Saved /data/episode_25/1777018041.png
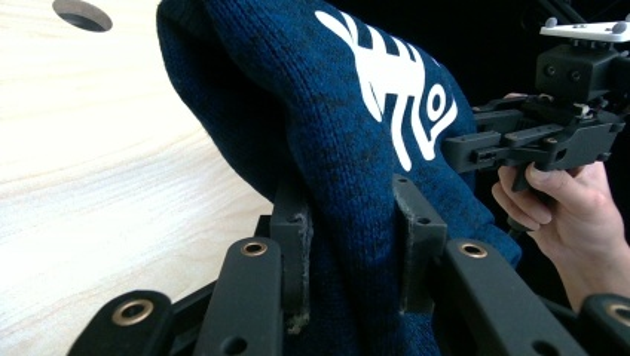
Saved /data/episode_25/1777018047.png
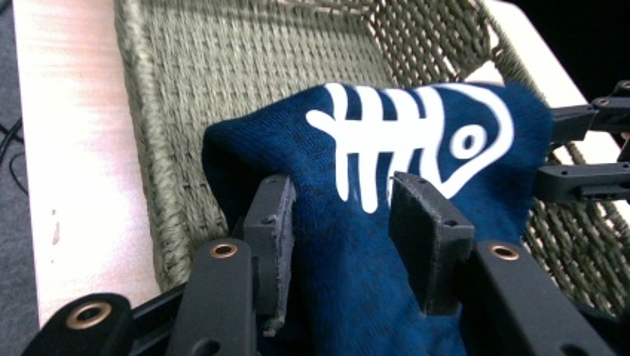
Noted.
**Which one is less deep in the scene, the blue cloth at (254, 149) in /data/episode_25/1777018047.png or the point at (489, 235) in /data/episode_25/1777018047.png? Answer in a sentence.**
The blue cloth at (254, 149) in /data/episode_25/1777018047.png is closer to the camera.

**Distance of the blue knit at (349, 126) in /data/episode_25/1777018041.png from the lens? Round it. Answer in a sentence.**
The blue knit at (349, 126) in /data/episode_25/1777018041.png sits about 8cm away.

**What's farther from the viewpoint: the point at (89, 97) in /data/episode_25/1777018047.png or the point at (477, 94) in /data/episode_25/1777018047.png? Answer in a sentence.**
My answer is the point at (89, 97) in /data/episode_25/1777018047.png.

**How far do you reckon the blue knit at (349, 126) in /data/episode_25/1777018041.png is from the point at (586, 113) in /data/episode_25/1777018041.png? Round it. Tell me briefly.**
approx 24cm

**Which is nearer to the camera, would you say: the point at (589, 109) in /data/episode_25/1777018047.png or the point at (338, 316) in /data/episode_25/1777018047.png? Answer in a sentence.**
It's the point at (338, 316) in /data/episode_25/1777018047.png.

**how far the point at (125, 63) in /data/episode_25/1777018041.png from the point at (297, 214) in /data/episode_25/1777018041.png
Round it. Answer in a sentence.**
They're about 33cm apart.

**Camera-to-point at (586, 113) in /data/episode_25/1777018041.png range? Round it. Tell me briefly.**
About 23cm.

